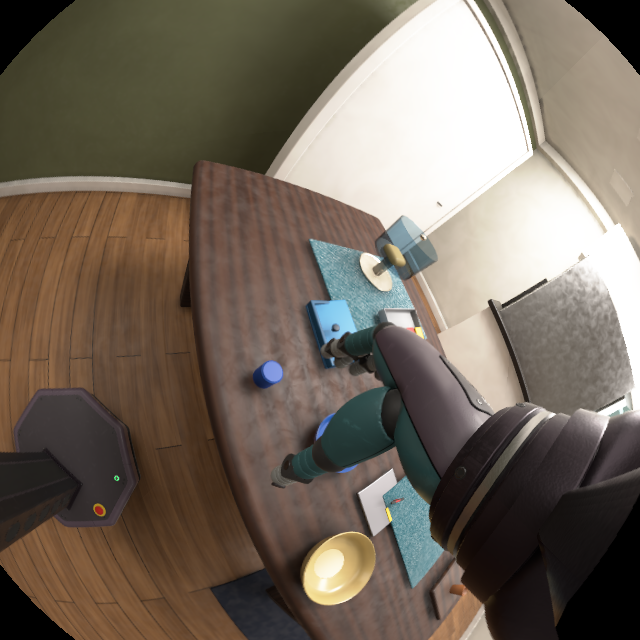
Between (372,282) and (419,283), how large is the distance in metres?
2.715

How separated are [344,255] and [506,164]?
2.061m

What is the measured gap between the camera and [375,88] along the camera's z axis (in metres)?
0.791

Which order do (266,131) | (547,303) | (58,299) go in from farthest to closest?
(547,303) → (266,131) → (58,299)

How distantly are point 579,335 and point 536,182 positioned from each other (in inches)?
76.83

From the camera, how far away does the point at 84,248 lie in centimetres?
88.5

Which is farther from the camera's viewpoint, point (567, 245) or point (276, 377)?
point (567, 245)

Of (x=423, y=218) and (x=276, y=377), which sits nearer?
(x=276, y=377)

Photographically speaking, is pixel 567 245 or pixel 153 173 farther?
pixel 567 245

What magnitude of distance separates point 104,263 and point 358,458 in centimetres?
154.0

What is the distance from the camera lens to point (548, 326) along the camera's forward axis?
147.6 cm

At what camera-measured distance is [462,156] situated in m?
1.308

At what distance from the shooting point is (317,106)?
87.8cm

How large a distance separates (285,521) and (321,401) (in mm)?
270

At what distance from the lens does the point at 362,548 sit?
0.350m

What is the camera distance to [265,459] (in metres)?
0.383

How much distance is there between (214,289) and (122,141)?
154.2 centimetres

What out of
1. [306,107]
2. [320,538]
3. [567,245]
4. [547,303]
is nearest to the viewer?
[320,538]

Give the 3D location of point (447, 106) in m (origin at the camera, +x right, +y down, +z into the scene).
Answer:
(0.758, -1.270, 0.899)

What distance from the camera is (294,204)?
80.9cm

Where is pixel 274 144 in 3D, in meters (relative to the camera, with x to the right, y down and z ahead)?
(-0.326, -1.256, 1.401)

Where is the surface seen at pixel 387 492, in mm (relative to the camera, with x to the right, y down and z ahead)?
(164, 420, 471)

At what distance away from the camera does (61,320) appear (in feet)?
2.302
